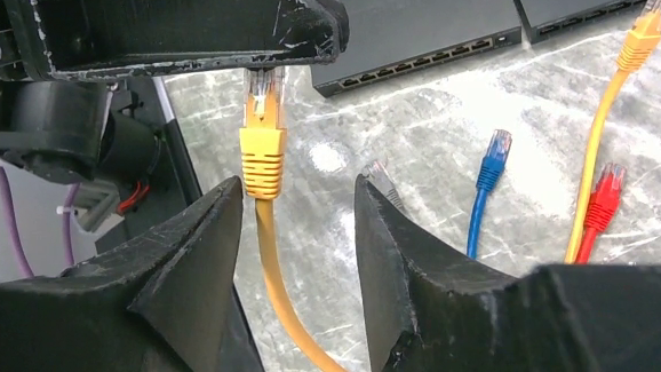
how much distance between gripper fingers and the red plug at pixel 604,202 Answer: 21.9 cm
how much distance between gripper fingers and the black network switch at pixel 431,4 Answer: 24.2 cm
